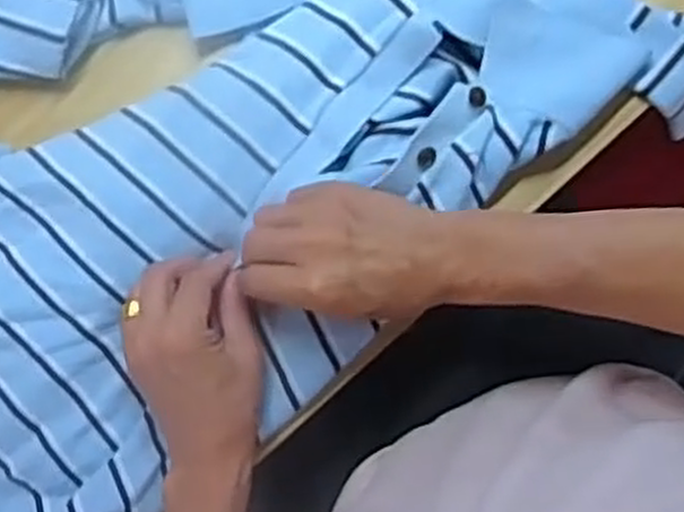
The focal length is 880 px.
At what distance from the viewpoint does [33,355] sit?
0.577 meters

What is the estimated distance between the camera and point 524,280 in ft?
1.690

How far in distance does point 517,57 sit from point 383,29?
8.9 centimetres

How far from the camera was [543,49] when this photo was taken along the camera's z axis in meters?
0.592

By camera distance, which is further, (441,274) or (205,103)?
(205,103)

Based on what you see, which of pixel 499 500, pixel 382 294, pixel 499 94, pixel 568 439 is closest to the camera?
pixel 499 500

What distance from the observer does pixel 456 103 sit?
0.585 meters

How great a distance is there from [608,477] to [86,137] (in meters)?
0.419

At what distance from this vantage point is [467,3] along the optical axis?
59.1 centimetres

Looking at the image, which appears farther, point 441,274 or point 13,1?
point 13,1

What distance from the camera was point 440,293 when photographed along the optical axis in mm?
531

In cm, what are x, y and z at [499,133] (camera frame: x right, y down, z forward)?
(10.3, -7.9, 58.7)

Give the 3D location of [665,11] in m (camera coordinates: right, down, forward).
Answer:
(0.214, -0.160, 0.599)

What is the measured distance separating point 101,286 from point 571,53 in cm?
34.7

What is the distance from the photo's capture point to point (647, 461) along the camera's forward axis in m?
0.369

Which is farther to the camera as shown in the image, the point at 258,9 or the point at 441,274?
the point at 258,9

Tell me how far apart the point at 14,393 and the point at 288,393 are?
18.3cm

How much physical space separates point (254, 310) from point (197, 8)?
0.213 metres

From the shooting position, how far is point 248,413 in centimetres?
54.4

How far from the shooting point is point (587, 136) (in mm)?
608

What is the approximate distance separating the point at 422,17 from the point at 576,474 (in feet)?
1.082

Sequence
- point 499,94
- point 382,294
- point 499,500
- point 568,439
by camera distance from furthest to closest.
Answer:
point 499,94 > point 382,294 > point 568,439 > point 499,500

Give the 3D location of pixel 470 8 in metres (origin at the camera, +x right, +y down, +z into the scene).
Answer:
(0.084, -0.161, 0.591)
